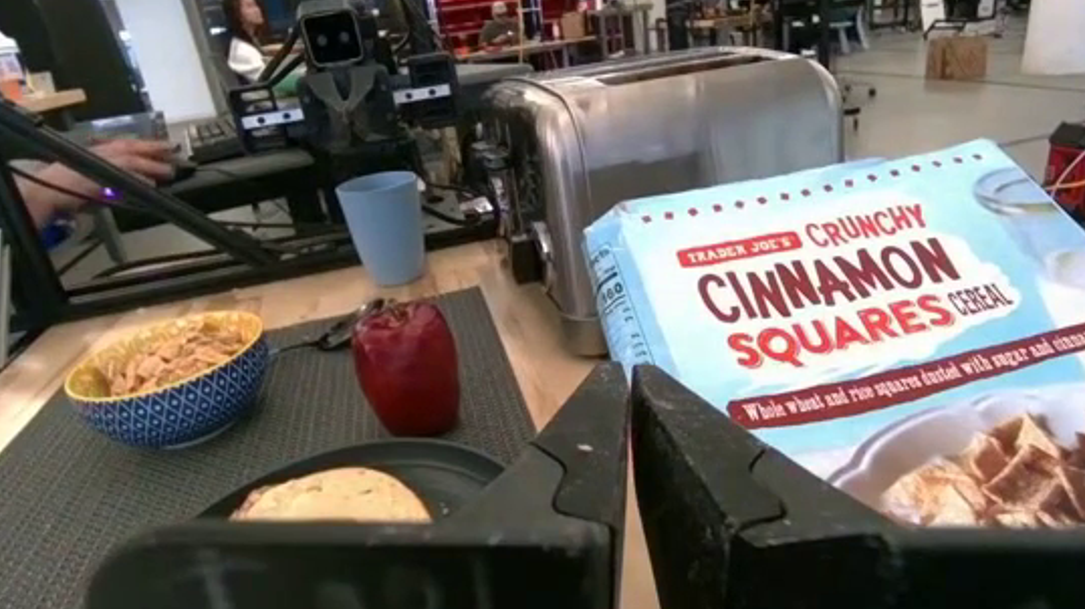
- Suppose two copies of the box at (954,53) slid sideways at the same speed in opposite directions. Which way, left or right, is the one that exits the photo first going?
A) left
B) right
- B) right
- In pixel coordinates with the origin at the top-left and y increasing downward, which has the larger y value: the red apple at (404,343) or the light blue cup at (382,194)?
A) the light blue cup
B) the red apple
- B) the red apple
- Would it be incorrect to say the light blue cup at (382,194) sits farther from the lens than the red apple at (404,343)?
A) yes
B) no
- B) no
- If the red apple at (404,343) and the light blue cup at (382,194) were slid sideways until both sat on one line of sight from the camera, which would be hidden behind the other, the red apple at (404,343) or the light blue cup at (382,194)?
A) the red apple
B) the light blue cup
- B) the light blue cup
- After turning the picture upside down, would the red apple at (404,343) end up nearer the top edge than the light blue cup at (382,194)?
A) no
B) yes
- B) yes
